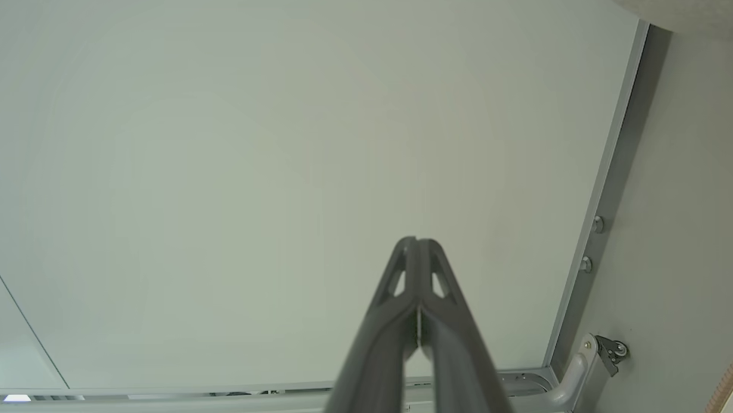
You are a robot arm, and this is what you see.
please estimate depth for pixel [85, 110]
0.596 m
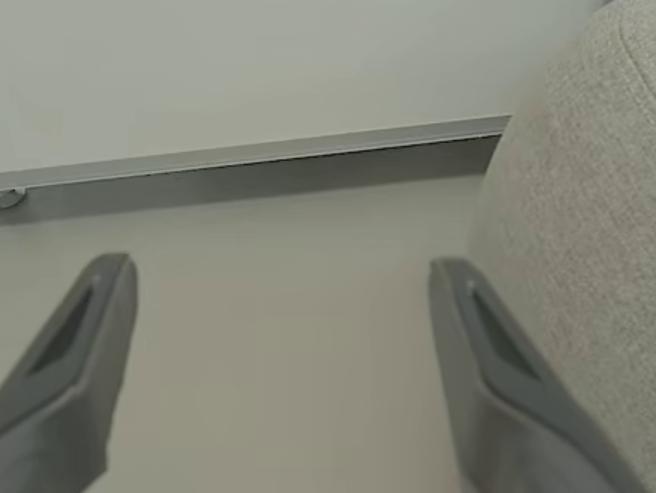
please estimate depth for pixel [550, 170]
0.270 m
